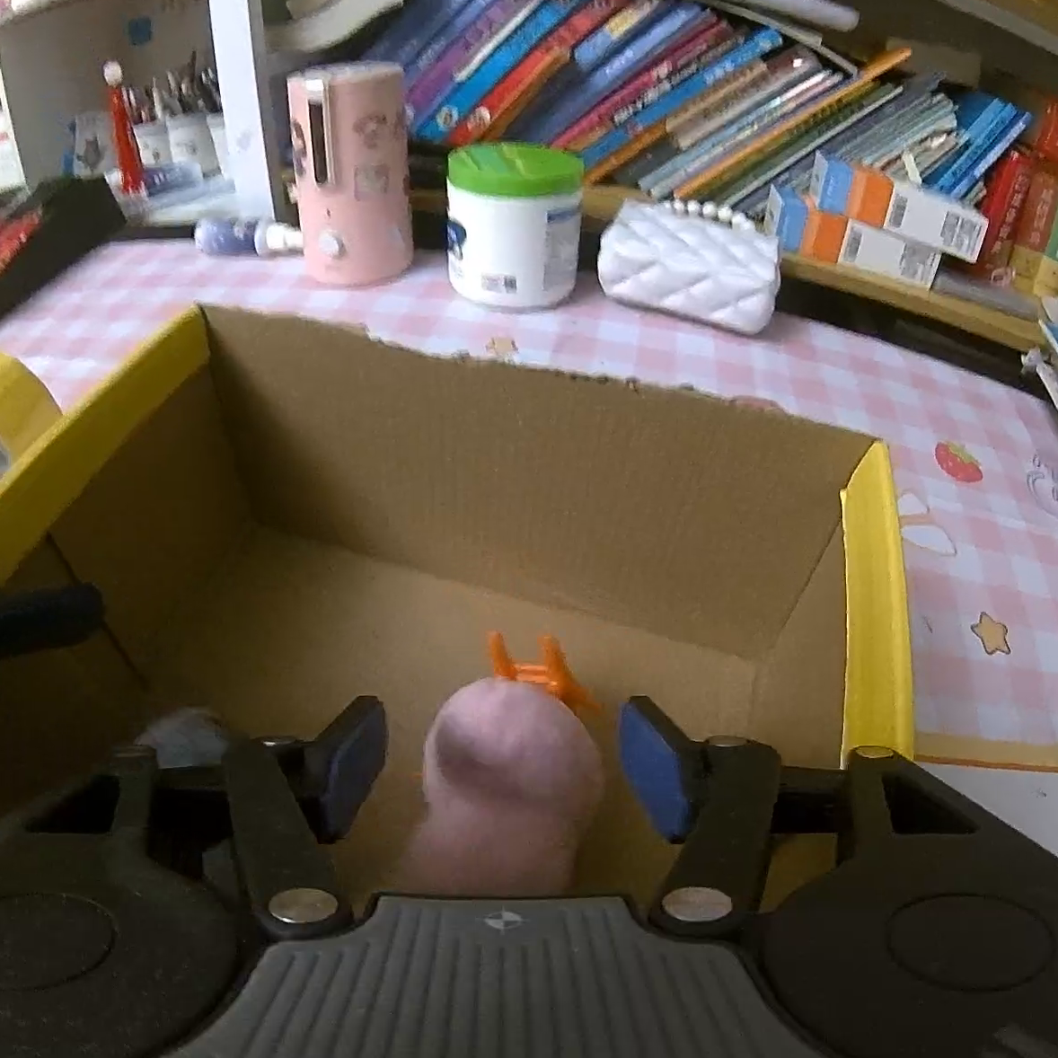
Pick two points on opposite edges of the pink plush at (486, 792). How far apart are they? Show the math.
Actual size ≈ 5.0 cm
Endpoints: (423, 777), (591, 818)
Size in pixels = √((591 − 423)² + (818 − 777)²) = 173 px
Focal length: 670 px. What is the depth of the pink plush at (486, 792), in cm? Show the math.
Distance = focal length × actual size / size in pixels = 670 × 5.0 / 173 = 19.4 cm
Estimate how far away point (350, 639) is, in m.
0.273
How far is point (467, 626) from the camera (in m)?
0.279
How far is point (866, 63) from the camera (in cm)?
37.9
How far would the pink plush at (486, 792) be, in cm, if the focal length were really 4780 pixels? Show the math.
Distance = focal length × actual size / size in pixels = 4780 × 5.0 / 173 = 138.2 cm
